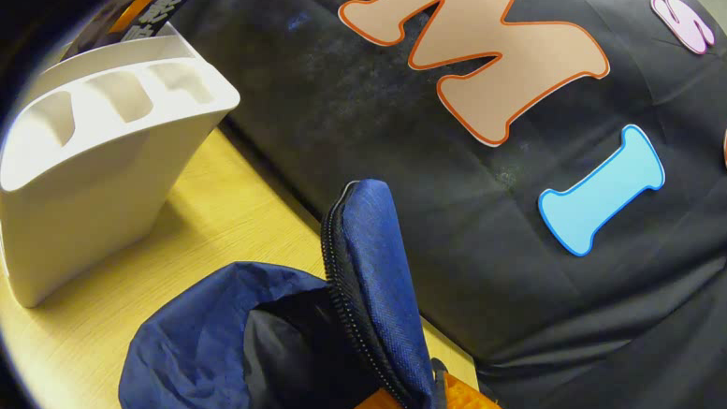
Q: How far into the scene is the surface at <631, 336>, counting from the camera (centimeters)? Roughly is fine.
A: Its depth is about 44 centimeters.
